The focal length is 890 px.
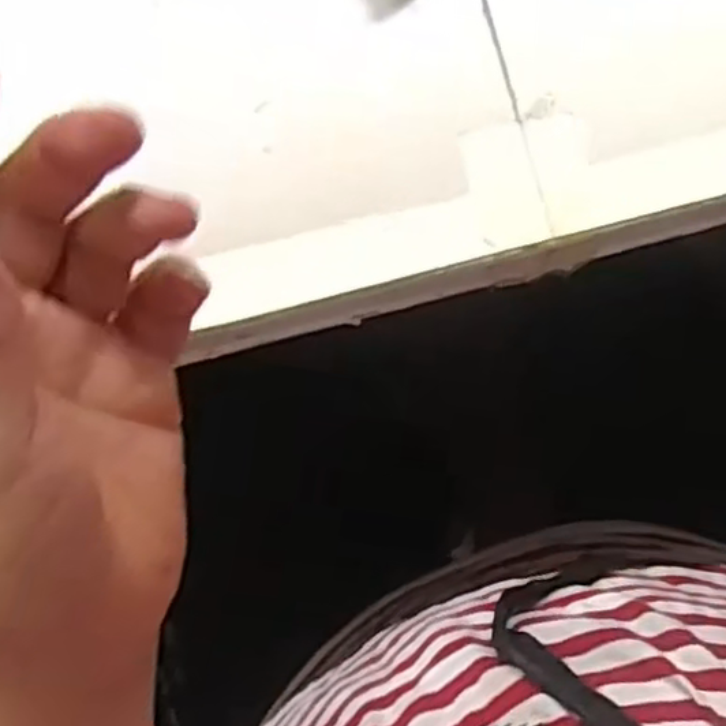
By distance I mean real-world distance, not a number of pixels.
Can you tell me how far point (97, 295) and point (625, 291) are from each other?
0.507 m

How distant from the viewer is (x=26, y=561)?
0.209m

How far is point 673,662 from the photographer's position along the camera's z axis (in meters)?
0.304

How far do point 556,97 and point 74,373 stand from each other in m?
0.193

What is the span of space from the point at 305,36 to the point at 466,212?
3.64 inches

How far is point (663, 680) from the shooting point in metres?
0.301

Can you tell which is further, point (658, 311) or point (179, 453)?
point (658, 311)

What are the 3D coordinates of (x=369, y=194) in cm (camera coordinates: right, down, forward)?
(0.5, -6.1, 33.3)

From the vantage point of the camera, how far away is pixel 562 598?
356mm

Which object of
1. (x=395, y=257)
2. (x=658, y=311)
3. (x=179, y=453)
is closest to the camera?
(x=179, y=453)

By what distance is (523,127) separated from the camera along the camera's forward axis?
1.068ft

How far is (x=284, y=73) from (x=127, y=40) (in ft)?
0.187

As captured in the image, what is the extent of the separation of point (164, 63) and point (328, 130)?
2.50 inches

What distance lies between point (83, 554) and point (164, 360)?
0.196 ft

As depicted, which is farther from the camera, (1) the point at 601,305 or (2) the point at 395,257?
(1) the point at 601,305

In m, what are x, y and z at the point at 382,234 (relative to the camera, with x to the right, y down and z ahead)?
(0.009, -0.046, 0.328)

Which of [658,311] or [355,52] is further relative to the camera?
[658,311]

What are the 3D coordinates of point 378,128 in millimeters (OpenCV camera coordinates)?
(8, -86, 339)

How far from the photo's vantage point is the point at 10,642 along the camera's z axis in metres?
0.216

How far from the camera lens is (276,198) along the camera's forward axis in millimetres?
335

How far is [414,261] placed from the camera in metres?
0.324

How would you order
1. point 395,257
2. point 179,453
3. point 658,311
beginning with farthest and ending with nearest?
point 658,311 > point 395,257 > point 179,453

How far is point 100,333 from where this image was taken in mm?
245
